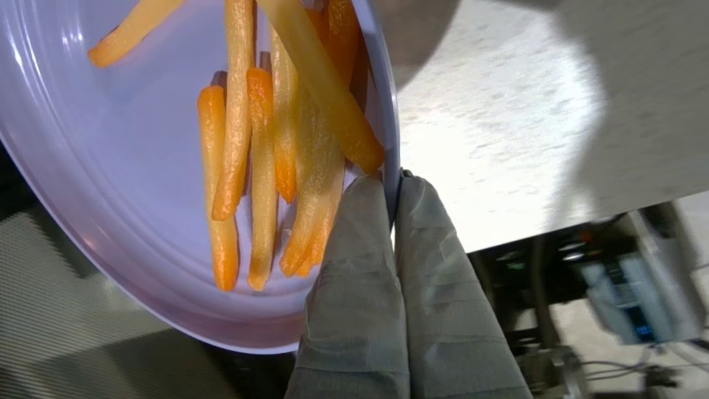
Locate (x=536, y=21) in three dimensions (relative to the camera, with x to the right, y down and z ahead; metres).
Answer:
(0.087, -0.085, 0.225)

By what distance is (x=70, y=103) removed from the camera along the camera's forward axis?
0.653 feet

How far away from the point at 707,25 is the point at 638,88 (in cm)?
3.4

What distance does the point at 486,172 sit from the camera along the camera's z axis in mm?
274

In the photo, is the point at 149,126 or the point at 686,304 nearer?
the point at 149,126

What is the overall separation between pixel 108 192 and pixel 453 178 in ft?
0.619

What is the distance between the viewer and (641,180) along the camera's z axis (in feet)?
0.790

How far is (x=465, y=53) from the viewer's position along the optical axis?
0.803 feet

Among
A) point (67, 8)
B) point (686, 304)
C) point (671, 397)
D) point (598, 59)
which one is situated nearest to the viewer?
point (67, 8)

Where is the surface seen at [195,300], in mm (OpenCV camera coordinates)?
(-71, 45, 203)

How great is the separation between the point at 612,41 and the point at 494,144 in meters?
0.074

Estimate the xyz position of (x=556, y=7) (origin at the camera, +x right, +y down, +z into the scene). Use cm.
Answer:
(9.4, -8.9, 21.9)

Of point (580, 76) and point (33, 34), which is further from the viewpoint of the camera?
point (580, 76)

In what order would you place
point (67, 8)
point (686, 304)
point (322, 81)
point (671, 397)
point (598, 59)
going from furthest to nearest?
1. point (671, 397)
2. point (686, 304)
3. point (598, 59)
4. point (67, 8)
5. point (322, 81)

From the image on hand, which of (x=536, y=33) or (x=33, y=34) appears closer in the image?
(x=33, y=34)

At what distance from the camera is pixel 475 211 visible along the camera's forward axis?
29.0cm

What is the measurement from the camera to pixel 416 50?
254 mm

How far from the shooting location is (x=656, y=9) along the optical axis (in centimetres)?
20.4

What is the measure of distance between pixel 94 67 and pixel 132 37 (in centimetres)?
3.0

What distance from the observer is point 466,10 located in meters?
0.234

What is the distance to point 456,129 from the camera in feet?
0.877

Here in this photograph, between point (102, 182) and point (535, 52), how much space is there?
0.216 meters

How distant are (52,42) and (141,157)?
0.057 meters
